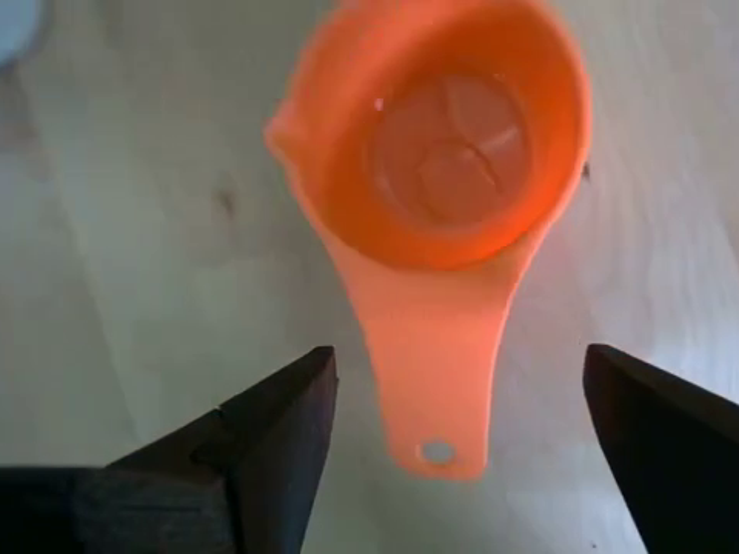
Please determine whether the orange cup at 445,131 is closer to the camera than pixel 267,530.
A. Yes
B. No
Answer: B.
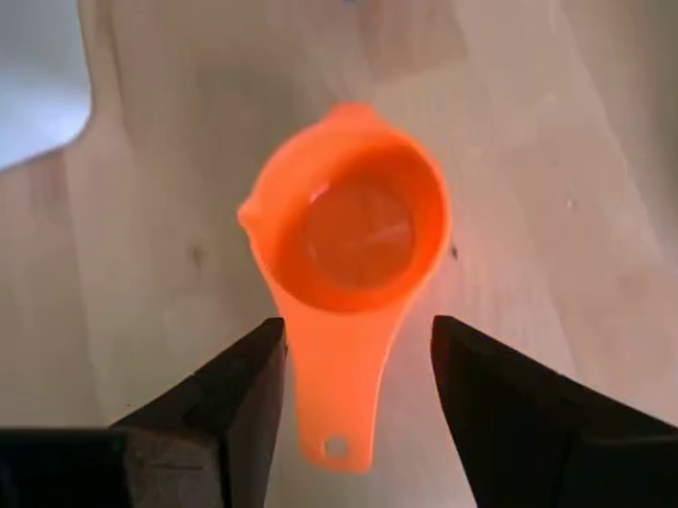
Please determine whether the orange cup at 353,233 is closer to the camera than pixel 122,50.
A. Yes
B. No
Answer: A.
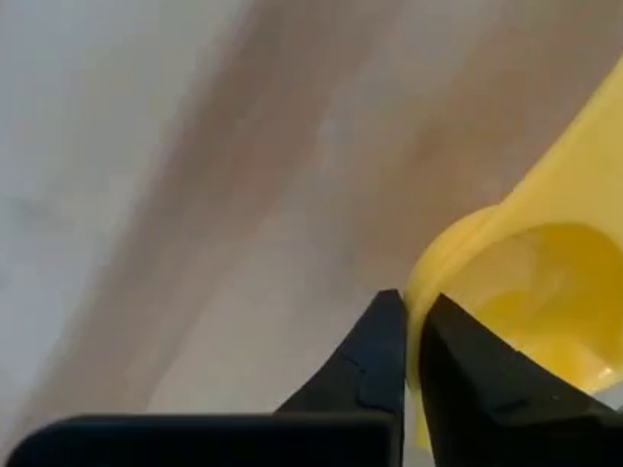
Please determine whether pixel 237,357 is closer to the camera than pixel 167,141.
A. No
B. Yes
Answer: A.
